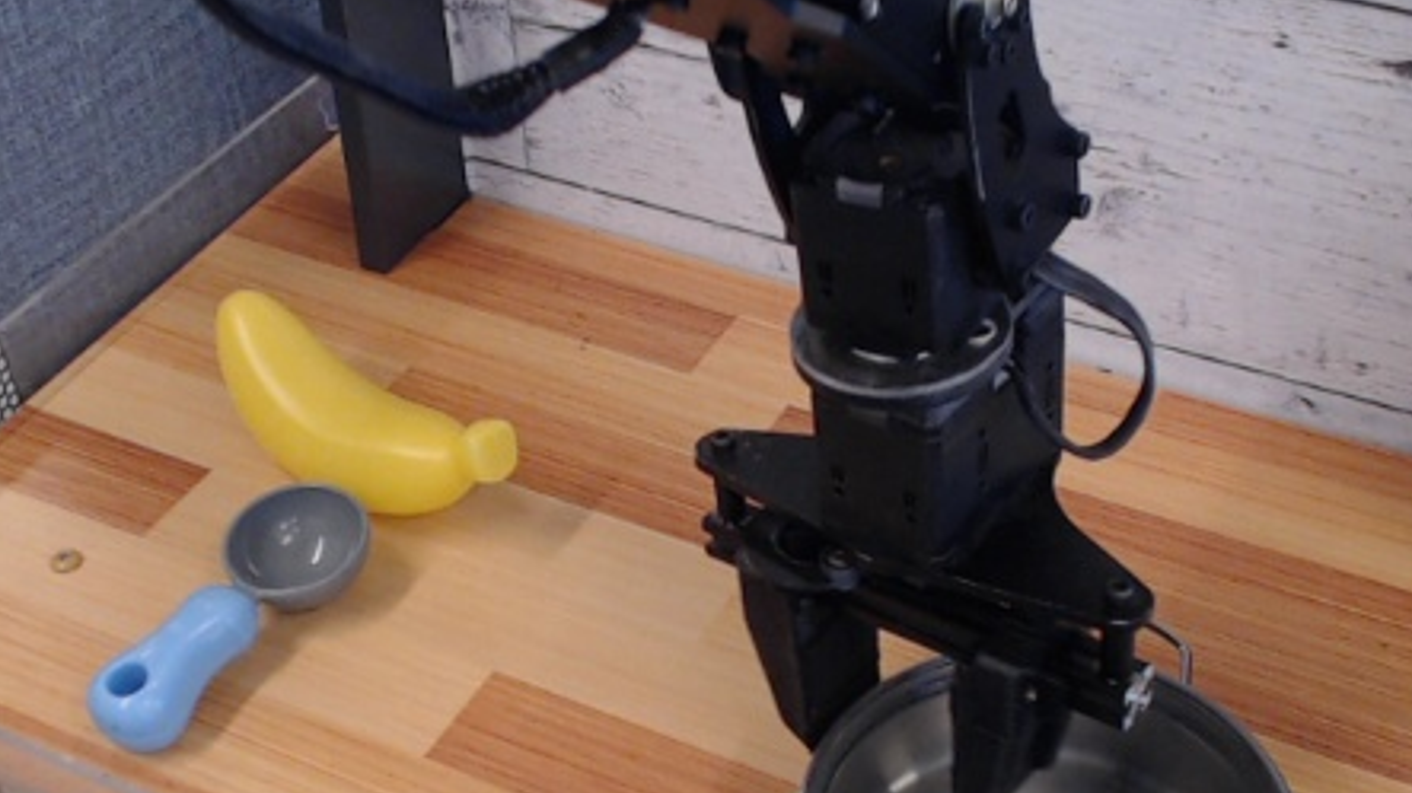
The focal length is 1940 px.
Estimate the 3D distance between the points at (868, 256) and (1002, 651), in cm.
8.3
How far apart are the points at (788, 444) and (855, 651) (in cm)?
5.2
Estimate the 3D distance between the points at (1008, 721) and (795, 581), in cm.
5.4
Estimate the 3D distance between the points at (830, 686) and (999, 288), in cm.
11.6
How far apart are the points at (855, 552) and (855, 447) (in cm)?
2.4
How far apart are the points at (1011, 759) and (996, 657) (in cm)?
2.5
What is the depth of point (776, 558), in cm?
39.3
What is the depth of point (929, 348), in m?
0.333
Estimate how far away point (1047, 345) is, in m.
0.367
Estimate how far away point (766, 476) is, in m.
0.390
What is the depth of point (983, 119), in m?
0.302
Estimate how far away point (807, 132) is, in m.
0.340
